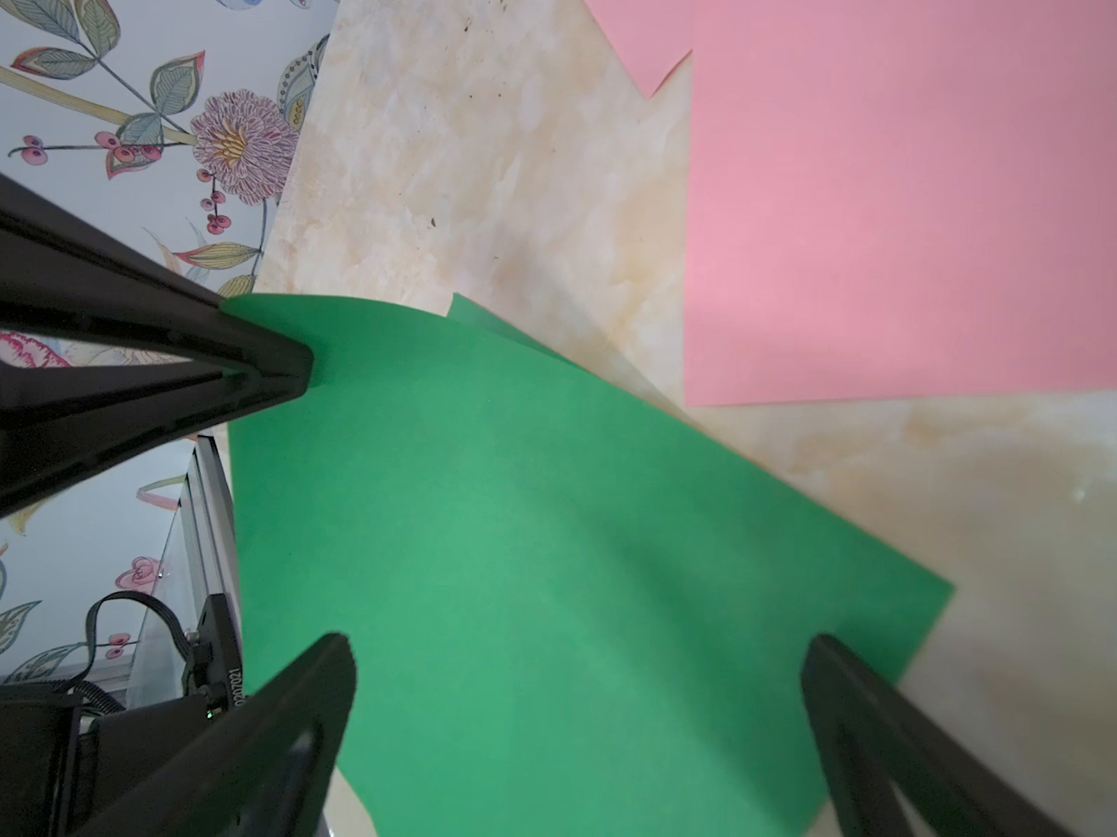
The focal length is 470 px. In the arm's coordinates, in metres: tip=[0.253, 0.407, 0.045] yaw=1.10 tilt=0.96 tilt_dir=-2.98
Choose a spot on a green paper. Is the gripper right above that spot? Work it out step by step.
Green paper: pixel (577, 582)
Spot straight below the gripper: (644, 649)
Offset right in the image: about -0.020 m
Offset up in the image: about 0.012 m
Image right, in the arm's axes = (cos(yaw), sin(yaw)) = (cos(1.10), sin(1.10)) = (0.454, 0.891)
Image up, in the arm's axes = (-sin(yaw), cos(yaw)) = (-0.891, 0.454)
Move = offset right * image right + offset up * image up = -0.020 * (0.454, 0.891) + 0.012 * (-0.891, 0.454) = (-0.020, -0.012) m
Target = tip + move = (0.253, 0.407) + (-0.020, -0.012) = (0.233, 0.395) m
Distance to move = sqrt((-0.020)^2 + (-0.012)^2) = 0.023 m
Lined up (within 0.02 m)? 0.023 >= 0.02, so no
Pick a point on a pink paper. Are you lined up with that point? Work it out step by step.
Pink paper: pixel (977, 204)
Spot straight below the gripper: (644, 649)
Offset right in the image: about 0.076 m
Offset up in the image: about 0.082 m
Image right, in the arm's axes = (cos(yaw), sin(yaw)) = (cos(1.10), sin(1.10)) = (0.454, 0.891)
Image up, in the arm's axes = (-sin(yaw), cos(yaw)) = (-0.891, 0.454)
Move = offset right * image right + offset up * image up = 0.076 * (0.454, 0.891) + 0.082 * (-0.891, 0.454) = (-0.039, 0.105) m
Target = tip + move = (0.253, 0.407) + (-0.039, 0.105) = (0.214, 0.512) m
Distance to move = sqrt((-0.039)^2 + 0.105^2) = 0.112 m
Lined up (within 0.02 m)? 0.112 >= 0.02, so no
